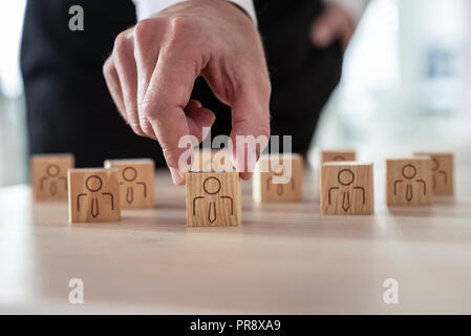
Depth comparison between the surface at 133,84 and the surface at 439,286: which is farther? The surface at 133,84
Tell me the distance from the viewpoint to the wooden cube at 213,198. 52.5 cm
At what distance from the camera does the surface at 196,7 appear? 54.1 cm
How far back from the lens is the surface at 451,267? 41.7 cm
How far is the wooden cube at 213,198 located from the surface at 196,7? 11.0 cm
